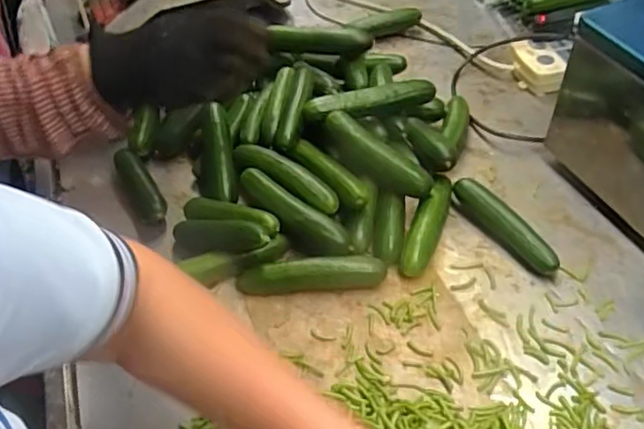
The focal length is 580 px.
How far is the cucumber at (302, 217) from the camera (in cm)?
60.3
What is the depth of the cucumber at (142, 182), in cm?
68.1
